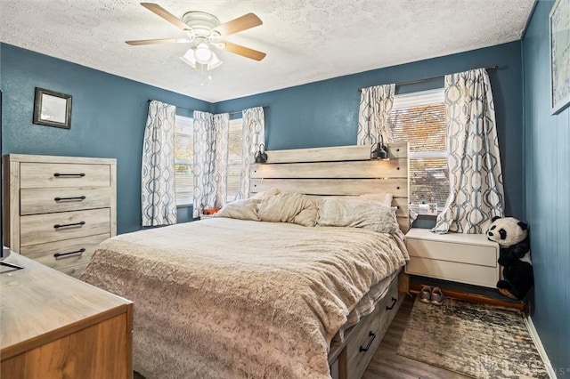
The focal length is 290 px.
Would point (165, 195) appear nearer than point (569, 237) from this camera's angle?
No

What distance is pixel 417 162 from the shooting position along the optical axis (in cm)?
334

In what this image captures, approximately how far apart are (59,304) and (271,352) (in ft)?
2.80

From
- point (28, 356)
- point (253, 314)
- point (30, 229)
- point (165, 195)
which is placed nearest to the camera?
point (28, 356)

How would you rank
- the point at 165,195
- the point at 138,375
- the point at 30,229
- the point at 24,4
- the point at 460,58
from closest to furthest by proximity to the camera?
the point at 138,375
the point at 24,4
the point at 30,229
the point at 460,58
the point at 165,195

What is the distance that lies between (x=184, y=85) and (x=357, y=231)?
127 inches

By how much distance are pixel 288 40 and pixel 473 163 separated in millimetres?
2209

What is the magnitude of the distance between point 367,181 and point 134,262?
2.49 m

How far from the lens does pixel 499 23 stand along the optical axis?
8.14 ft

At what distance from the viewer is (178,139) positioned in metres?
4.53

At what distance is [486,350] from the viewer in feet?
6.84

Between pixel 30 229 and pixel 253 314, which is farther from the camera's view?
pixel 30 229

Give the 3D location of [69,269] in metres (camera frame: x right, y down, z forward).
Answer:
(-2.13, 0.79, 2.85)

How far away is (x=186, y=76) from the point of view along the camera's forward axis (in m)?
3.73

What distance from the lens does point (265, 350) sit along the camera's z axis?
131cm

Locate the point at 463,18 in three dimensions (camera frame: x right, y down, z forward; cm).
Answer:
(149, -143, 240)

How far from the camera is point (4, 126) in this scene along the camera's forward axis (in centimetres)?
284

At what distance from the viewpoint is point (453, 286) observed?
304 centimetres

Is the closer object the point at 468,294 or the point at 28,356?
the point at 28,356

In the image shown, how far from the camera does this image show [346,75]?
3.71 m

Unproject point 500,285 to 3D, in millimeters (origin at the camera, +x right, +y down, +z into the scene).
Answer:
(1876, 832, 2496)

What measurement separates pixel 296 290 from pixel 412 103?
286 cm

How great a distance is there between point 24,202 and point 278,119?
3.06 meters
